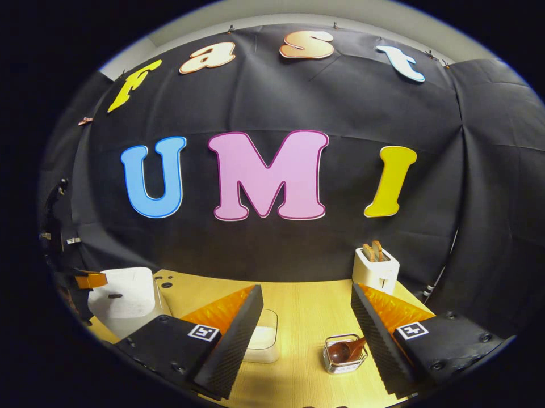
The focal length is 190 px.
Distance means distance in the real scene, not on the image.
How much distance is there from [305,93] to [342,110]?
0.132 metres

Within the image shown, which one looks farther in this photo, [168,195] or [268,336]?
[168,195]

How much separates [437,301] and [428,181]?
24.04 inches

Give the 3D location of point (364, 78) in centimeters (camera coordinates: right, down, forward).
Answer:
(29.6, -51.9, 43.7)

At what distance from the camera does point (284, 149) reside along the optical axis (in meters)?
0.508

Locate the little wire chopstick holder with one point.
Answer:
[344,369]

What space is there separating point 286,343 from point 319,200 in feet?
1.634

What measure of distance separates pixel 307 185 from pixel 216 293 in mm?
574

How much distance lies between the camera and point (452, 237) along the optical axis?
466 mm

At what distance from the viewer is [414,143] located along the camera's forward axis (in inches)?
18.96

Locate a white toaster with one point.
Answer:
(374,270)

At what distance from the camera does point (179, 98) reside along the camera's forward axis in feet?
1.568

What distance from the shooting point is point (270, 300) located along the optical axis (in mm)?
570

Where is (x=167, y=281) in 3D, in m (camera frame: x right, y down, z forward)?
(-0.503, 0.391, 0.664)

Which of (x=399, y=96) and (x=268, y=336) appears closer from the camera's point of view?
(x=268, y=336)

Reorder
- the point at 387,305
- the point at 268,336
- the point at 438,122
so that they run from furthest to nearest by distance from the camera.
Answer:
the point at 438,122 > the point at 268,336 > the point at 387,305

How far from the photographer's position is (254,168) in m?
0.527

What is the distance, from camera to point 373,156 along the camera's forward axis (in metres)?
0.509

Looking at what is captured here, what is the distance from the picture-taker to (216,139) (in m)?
0.506
